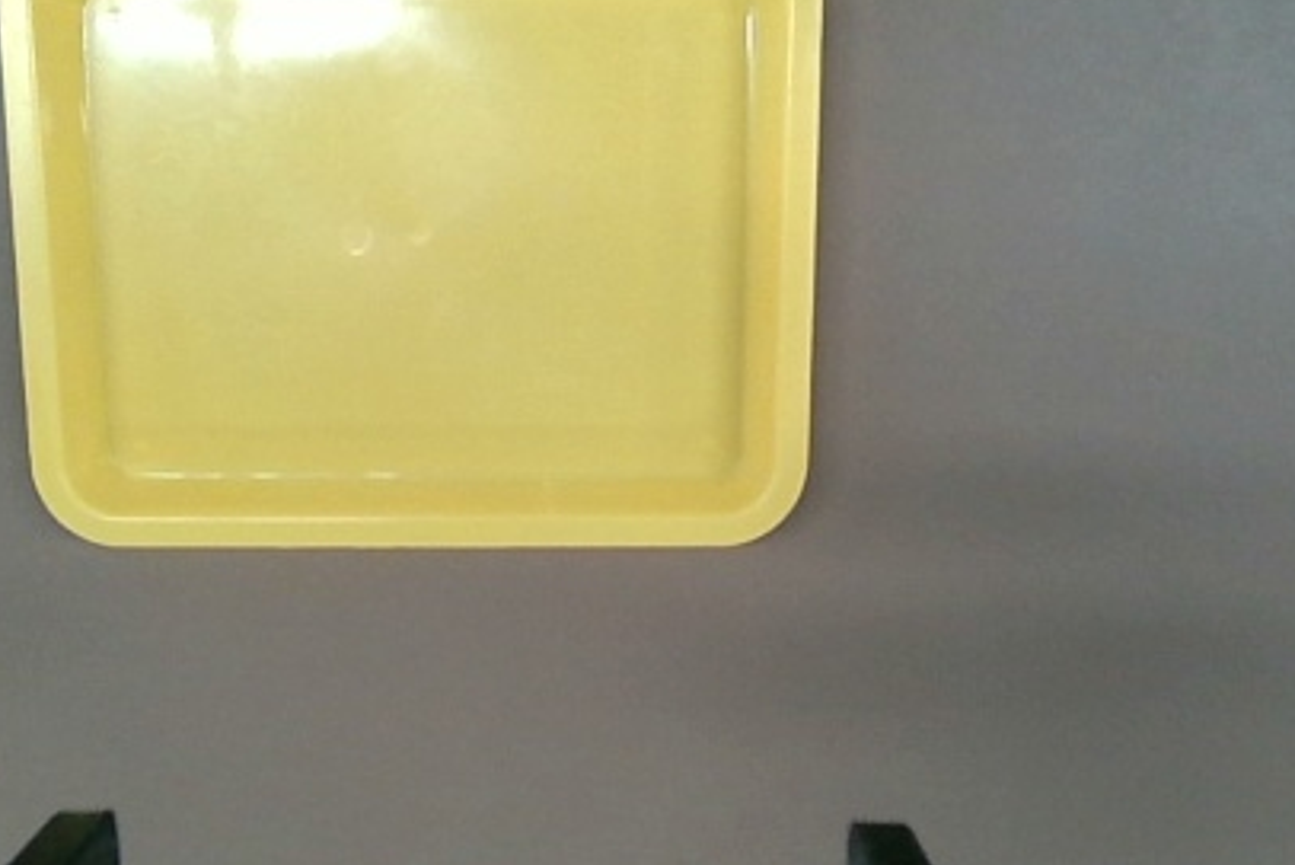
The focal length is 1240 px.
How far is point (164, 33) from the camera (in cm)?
52.2
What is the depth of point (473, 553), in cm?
56.0
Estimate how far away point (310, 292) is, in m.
0.541
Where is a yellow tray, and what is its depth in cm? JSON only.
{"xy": [416, 205], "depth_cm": 53.5}
